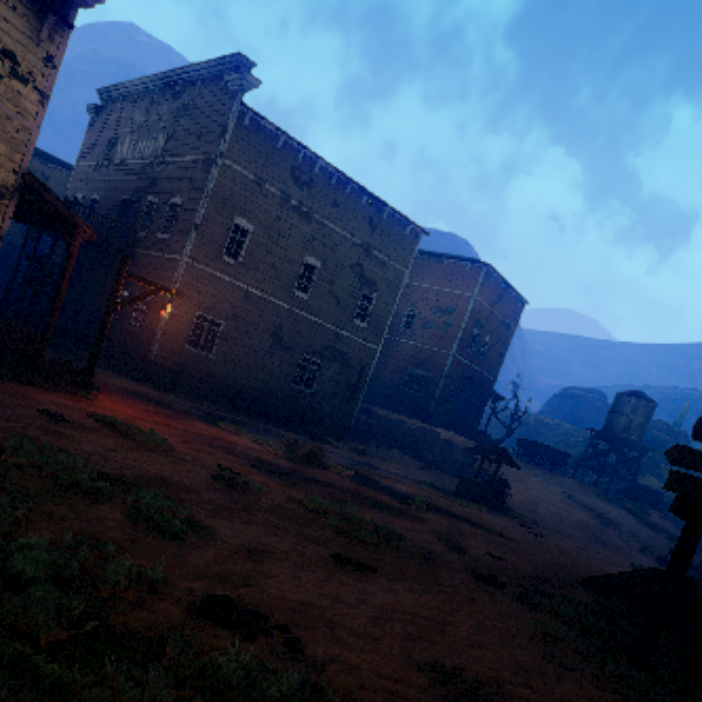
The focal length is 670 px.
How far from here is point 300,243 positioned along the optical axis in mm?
29493

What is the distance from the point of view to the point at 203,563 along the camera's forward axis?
6.05 m

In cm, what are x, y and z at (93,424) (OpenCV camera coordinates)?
(-467, 134, 1161)

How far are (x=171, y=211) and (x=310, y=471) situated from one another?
15374 mm

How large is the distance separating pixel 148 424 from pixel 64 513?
8425mm

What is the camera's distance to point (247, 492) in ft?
35.2

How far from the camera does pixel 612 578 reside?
534 inches

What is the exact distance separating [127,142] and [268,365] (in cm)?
1280

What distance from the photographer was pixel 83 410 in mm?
12830

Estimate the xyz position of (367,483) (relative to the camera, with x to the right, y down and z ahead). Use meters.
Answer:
(0.37, 3.65, 18.10)

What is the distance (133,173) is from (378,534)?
24.6 metres

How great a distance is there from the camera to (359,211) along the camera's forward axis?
1241 inches

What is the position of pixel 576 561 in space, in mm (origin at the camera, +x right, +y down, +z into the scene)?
(5734, 5551, 17836)

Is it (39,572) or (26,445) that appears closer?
(39,572)

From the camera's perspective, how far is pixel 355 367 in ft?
109

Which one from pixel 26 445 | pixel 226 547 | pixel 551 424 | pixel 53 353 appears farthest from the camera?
pixel 551 424

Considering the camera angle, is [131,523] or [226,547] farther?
[226,547]

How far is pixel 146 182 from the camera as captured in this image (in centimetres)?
2956

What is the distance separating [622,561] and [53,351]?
21.7 m

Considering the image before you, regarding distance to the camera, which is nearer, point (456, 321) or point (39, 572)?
point (39, 572)

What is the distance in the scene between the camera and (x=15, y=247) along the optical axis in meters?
43.8

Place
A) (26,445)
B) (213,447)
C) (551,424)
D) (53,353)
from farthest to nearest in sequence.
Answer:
1. (551,424)
2. (53,353)
3. (213,447)
4. (26,445)

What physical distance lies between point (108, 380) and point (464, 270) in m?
30.6
